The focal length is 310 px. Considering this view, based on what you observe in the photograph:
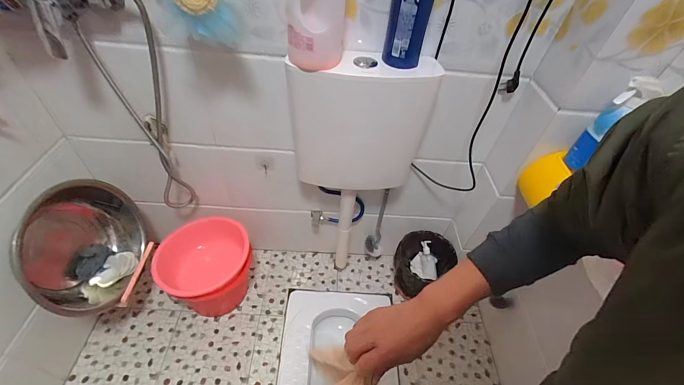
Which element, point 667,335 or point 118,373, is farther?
point 118,373

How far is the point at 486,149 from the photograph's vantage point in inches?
40.42

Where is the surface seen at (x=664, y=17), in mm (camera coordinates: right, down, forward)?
(615, -334, 599)

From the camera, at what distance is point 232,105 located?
90.8 cm

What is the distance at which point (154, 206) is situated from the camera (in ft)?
3.860

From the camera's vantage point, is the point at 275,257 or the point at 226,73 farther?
the point at 275,257

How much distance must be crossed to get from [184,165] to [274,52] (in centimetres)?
51.2

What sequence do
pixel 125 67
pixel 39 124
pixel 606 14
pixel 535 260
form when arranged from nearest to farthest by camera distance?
pixel 535 260 < pixel 606 14 < pixel 125 67 < pixel 39 124

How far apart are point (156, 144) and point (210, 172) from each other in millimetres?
205

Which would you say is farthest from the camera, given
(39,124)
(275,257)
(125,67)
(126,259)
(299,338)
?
(275,257)

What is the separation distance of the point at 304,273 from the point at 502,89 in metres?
1.008

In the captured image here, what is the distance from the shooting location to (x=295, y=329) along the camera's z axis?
121.4 cm

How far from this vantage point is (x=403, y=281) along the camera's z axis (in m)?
1.201

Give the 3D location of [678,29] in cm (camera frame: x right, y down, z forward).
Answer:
(66.0, -31.9, 61.5)

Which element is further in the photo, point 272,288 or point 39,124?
point 272,288

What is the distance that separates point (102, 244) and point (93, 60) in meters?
0.580

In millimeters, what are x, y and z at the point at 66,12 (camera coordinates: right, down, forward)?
(-559, -366, 637)

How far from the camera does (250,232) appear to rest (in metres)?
1.320

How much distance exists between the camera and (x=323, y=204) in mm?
1187

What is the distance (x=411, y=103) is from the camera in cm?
78.5

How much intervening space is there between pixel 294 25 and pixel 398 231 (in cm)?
89.3

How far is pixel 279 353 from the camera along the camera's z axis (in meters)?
1.141

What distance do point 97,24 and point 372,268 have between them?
1.220 metres
